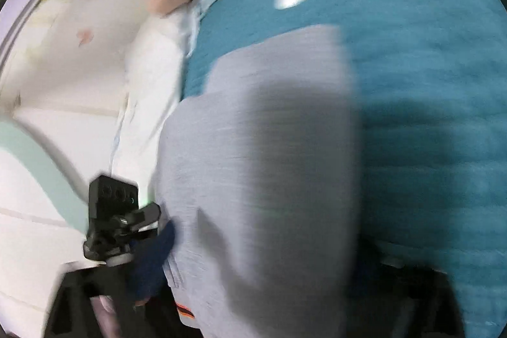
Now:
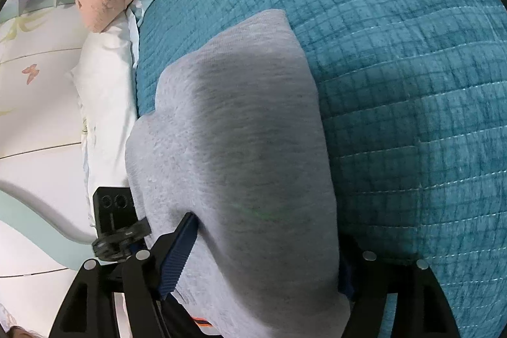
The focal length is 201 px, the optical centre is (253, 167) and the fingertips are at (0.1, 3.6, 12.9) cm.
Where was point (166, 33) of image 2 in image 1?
[224, 31]
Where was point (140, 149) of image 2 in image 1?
[176, 134]
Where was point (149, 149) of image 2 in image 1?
[184, 135]
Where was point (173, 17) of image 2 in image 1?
[234, 18]
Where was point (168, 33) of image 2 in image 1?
[227, 32]
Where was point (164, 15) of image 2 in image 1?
[226, 14]
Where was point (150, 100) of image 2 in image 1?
[196, 91]
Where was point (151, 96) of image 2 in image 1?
[198, 87]
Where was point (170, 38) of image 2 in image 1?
[228, 37]
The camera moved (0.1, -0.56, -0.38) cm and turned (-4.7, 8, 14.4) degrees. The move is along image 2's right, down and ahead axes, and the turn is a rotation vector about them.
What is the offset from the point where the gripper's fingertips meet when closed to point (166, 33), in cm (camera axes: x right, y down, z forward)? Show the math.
Match in image 1: (224, 31)
Lens distortion: too large to triangulate
Depth ≈ 18.1 cm
Right of the camera ≈ -10.3 cm
Down from the camera ≈ -15.8 cm
From the fingertips = (right, down, depth) - fingertips = (-10.3, -15.8, 18.1) - (0.1, 3.6, 12.9) = (-10.4, -19.4, 5.2) cm
Between the fingers? no
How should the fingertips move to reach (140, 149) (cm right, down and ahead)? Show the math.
Match in image 1: (176, 134)
Lens distortion: too large to triangulate
Depth ≈ 14.9 cm
Right of the camera ≈ -9.5 cm
Down from the camera ≈ -1.5 cm
From the fingertips = (right, down, depth) - fingertips = (-9.5, -1.5, 14.9) - (0.1, 3.6, 12.9) = (-9.6, -5.1, 2.0) cm
Between the fingers? no
